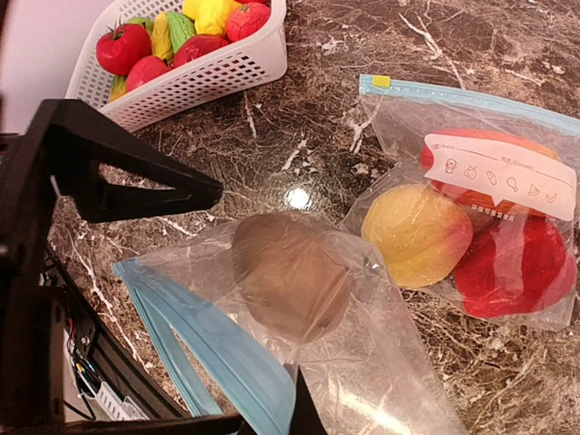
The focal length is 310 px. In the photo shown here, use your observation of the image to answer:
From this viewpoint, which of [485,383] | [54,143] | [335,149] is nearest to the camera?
[54,143]

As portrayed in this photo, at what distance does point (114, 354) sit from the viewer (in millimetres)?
363

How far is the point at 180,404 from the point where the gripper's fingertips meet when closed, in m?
0.298

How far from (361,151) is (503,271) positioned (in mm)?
171

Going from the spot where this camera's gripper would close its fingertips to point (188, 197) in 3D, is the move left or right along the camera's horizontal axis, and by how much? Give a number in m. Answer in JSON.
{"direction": "left", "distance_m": 0.044}

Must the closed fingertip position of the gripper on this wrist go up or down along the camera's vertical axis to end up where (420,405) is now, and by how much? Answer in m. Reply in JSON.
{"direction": "down", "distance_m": 0.111}

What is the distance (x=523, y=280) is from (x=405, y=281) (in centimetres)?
8.2

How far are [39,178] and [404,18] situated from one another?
377mm

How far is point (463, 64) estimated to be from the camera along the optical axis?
0.257 metres

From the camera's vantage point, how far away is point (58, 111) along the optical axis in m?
0.096

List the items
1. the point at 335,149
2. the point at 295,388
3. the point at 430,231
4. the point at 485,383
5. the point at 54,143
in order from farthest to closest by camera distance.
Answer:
the point at 335,149, the point at 485,383, the point at 430,231, the point at 54,143, the point at 295,388

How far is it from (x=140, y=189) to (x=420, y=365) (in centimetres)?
24.8

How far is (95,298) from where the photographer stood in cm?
39.8

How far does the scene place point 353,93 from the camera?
0.982ft

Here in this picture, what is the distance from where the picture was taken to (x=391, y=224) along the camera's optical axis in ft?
0.636

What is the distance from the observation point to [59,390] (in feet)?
0.279

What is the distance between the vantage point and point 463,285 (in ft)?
0.604

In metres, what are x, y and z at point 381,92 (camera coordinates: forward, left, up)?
(0.224, -0.080, 0.099)

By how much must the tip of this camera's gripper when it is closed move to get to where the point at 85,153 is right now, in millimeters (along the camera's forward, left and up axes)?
(11, 78, 78)

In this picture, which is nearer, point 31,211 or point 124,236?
point 31,211

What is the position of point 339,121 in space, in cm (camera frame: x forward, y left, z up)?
(30.0, -5.8, 9.7)

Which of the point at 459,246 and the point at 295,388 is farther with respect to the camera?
the point at 459,246

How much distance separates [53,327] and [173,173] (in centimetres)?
8.2

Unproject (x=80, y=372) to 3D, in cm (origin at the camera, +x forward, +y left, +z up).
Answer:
(39.4, 33.3, -25.6)

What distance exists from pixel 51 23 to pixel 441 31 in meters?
0.611

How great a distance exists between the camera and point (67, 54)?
42.4cm
